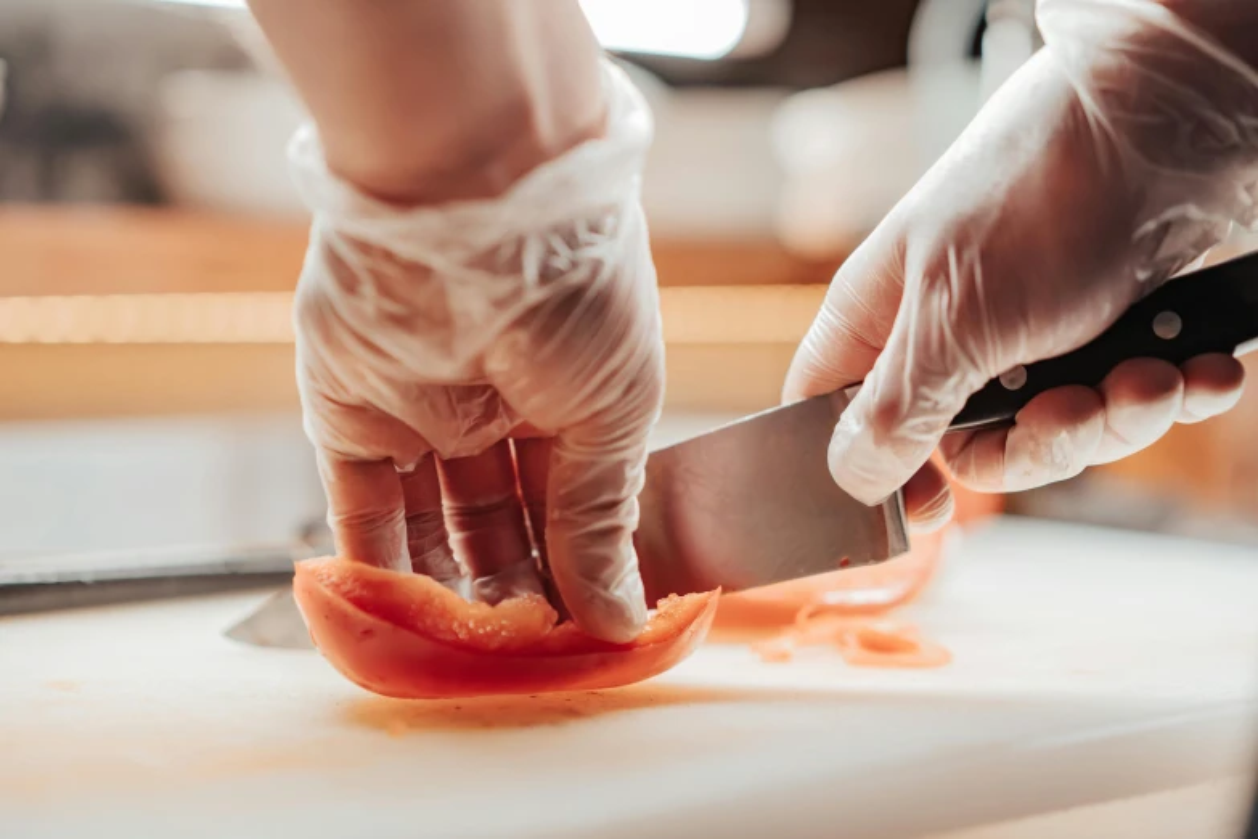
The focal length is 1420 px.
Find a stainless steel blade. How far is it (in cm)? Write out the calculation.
Location: (725, 515)
Edge pixels: (228, 630), (898, 495)
Size in the image = √((898 − 228)² + (630 − 495)²) = 683 px
True size ≈ 18.8 cm
Distance from the camera = focal length × true size / size in the image = 1420 × 18.8 / 683 = 39.1 cm
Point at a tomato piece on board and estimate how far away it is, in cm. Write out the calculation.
Location: (476, 635)
Edge pixels: (306, 622), (688, 654)
Size in the image = √((688 − 306)² + (654 − 622)²) = 383 px
True size ≈ 9.1 cm
Distance from the camera = focal length × true size / size in the image = 1420 × 9.1 / 383 = 33.7 cm
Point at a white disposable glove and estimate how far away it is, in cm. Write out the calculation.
Location: (489, 373)
Edge pixels: (494, 600), (604, 65)
Size in the image = √((604 − 494)² + (600 − 65)²) = 546 px
True size ≈ 12.5 cm
Distance from the camera = focal length × true size / size in the image = 1420 × 12.5 / 546 = 32.5 cm
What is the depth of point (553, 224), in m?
0.310
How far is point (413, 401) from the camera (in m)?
0.331
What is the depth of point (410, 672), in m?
0.330
